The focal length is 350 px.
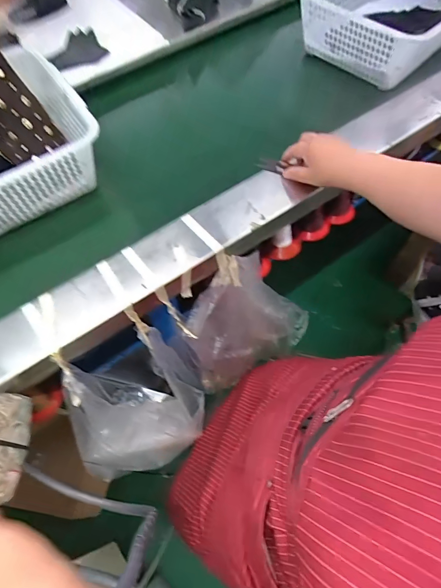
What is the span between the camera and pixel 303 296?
1278mm

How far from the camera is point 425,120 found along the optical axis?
25.51 inches

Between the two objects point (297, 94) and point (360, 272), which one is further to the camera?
point (360, 272)

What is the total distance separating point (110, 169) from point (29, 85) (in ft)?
0.670

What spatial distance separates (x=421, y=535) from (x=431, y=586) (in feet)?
0.066

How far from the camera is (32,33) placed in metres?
0.831

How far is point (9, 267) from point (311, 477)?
1.956ft

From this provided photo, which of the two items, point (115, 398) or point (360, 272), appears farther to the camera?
point (360, 272)

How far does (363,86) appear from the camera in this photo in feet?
2.518

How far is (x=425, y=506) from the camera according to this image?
16.6cm

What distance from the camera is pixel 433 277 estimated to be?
60.0 centimetres

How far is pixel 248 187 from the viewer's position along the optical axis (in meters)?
0.574

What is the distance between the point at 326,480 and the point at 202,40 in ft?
3.073

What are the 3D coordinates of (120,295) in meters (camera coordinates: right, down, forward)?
(-0.141, 0.007, 0.493)

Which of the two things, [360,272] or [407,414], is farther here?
[360,272]

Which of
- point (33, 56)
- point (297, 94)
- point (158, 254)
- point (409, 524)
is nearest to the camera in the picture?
point (409, 524)

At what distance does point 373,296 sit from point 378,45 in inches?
31.14

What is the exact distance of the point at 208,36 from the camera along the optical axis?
84.1 centimetres

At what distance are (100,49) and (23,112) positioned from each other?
274mm

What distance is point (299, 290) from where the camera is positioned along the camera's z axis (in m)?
1.284

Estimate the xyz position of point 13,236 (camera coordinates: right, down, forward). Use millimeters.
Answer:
(-346, -91, 598)

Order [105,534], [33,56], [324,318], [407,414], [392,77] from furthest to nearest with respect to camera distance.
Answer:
[324,318], [105,534], [392,77], [33,56], [407,414]

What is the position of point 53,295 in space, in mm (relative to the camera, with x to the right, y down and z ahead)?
(-239, 7, 502)
